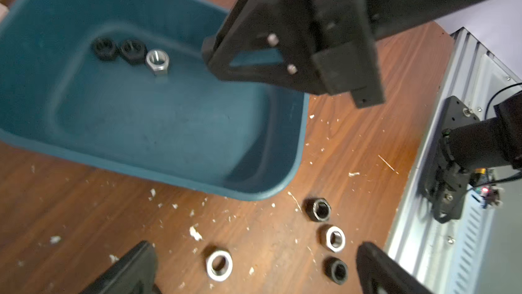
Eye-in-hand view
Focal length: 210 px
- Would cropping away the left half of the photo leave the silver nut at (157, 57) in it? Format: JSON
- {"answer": "no"}
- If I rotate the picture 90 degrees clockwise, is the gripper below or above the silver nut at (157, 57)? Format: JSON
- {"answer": "below"}
